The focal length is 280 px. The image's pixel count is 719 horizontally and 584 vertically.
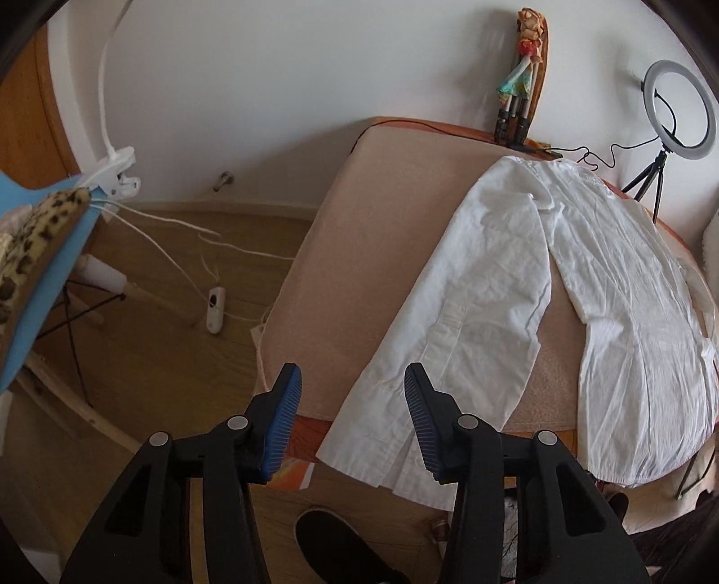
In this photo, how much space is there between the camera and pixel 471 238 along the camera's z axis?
0.250 meters

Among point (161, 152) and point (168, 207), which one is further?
point (168, 207)

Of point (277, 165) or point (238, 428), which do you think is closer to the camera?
point (238, 428)

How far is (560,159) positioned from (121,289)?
944 mm

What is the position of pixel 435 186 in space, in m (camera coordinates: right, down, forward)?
(0.103, -0.140, 0.318)

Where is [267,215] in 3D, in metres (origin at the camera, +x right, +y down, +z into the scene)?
(-0.283, -0.267, 0.844)

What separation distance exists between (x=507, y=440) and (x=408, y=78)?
64.0cm

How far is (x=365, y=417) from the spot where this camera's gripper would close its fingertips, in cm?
4.9

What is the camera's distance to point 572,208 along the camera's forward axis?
0.969 ft

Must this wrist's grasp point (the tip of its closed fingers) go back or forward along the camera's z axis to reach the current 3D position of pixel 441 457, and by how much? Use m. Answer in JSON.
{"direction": "back", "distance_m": 0.068}

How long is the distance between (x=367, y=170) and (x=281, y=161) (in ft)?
1.487

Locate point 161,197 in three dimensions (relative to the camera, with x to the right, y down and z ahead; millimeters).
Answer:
(-768, -400, 851)

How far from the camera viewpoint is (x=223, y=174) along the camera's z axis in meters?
0.737

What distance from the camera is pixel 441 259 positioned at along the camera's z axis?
0.228 metres

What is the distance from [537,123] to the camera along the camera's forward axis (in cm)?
43.2

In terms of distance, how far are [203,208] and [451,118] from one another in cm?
85.6

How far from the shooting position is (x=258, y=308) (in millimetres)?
647

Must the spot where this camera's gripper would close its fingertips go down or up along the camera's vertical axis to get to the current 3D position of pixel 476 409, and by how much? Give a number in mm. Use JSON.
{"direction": "down", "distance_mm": 39}

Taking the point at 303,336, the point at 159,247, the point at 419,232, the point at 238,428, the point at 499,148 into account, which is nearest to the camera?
the point at 238,428

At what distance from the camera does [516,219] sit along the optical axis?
0.259 m

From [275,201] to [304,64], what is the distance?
1.453 feet

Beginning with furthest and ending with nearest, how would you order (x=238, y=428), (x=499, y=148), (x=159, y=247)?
(x=159, y=247) → (x=499, y=148) → (x=238, y=428)

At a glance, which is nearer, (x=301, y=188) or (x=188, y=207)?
(x=301, y=188)

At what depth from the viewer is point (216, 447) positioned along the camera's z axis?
0.061m

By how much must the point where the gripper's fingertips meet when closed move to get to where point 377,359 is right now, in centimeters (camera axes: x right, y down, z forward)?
(1.6, 0.6, 4.9)

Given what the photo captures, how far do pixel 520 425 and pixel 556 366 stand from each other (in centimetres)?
6.2

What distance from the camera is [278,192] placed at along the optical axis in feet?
2.535
